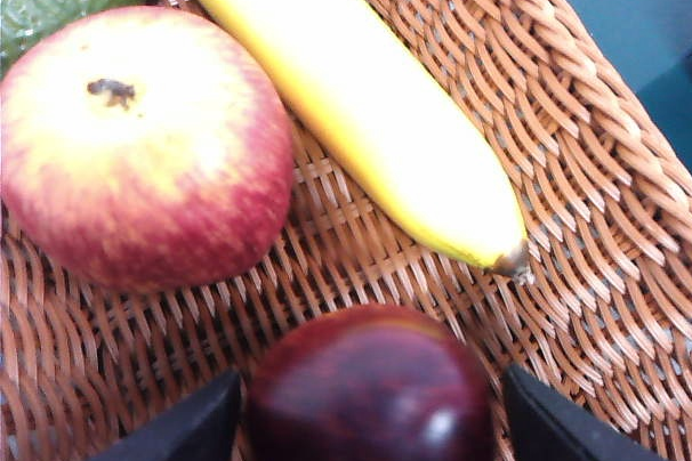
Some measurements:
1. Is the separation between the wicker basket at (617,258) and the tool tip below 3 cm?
No
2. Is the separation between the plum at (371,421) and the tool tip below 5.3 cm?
Yes
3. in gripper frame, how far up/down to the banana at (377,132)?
Up by 5.3 cm
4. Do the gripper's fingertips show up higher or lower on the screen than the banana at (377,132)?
Lower
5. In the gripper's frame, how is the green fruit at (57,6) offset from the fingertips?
Left by 8.7 cm; up by 8.6 cm; forward by 5.1 cm
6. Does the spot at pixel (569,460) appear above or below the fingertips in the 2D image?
Below
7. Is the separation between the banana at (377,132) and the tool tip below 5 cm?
No
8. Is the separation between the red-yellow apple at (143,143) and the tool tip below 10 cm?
Yes
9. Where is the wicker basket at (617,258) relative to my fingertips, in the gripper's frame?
Right by 6.5 cm; up by 2.1 cm; forward by 2.7 cm
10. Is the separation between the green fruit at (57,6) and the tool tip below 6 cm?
No
